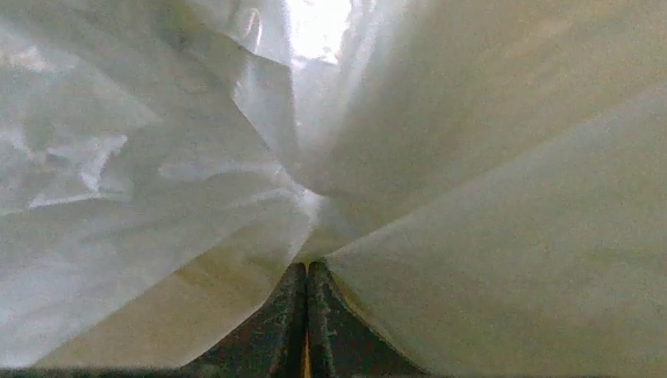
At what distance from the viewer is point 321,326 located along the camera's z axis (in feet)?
0.312

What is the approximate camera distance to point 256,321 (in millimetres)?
97

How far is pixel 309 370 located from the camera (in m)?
0.108

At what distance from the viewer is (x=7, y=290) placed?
0.188m

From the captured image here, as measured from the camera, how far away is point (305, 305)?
112 mm
